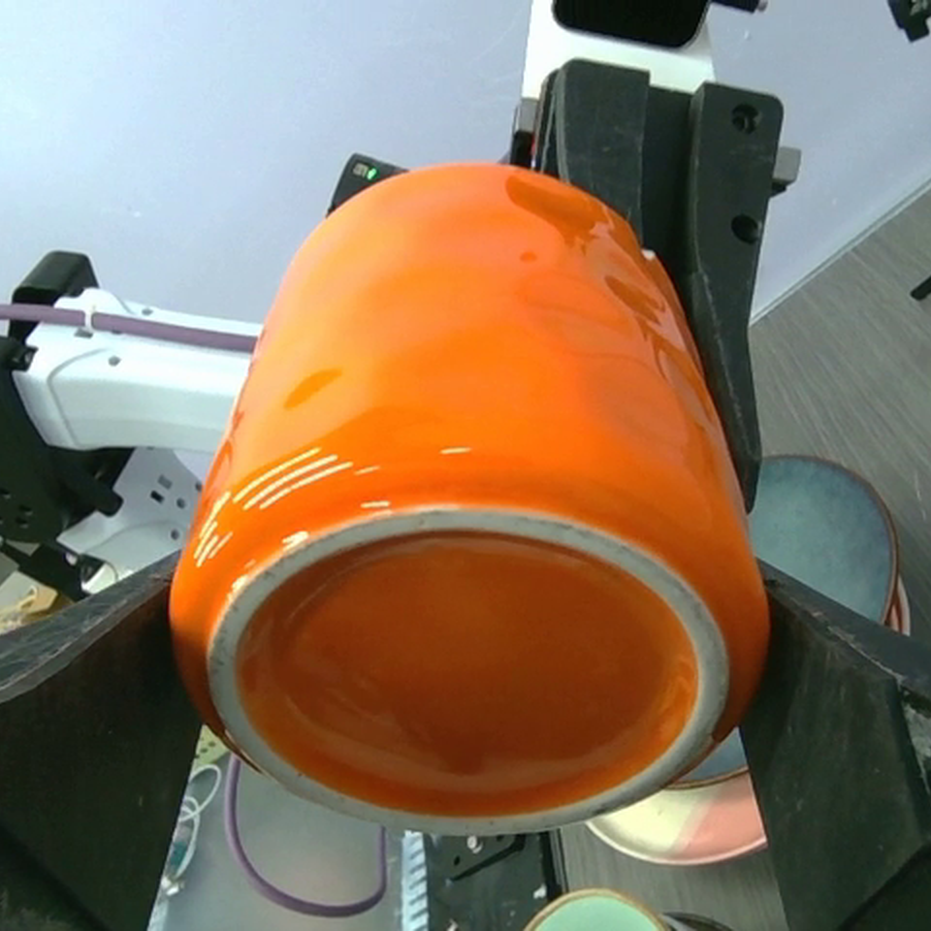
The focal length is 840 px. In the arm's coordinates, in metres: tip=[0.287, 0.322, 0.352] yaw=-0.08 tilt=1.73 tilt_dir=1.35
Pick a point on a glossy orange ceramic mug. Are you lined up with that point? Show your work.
Glossy orange ceramic mug: at (472, 596)
Where the gripper would land if lowered vertically: right of the picture
Gap right in the picture: about 0.022 m (as if seen from straight overhead; perspective puts the point's pixel left of the landing spot)
Gap up in the picture: about -0.037 m
Picture right, in the arm's axes = (cos(yaw), sin(yaw)) = (cos(-0.08), sin(-0.08)) = (0.997, -0.080)
Picture up, in the arm's axes = (-sin(yaw), cos(yaw)) = (0.080, 0.997)
Move = gap right * picture right + gap up * picture up = 0.022 * (0.997, -0.080) + (-0.037) * (0.080, 0.997) = (0.019, -0.039) m
Target = tip + move = (0.287, 0.322) + (0.019, -0.039) = (0.306, 0.283) m
Distance to move = sqrt(0.019^2 + (-0.039)^2) = 0.043 m
Lined up (within 0.02 m)? 0.043 >= 0.02, so no
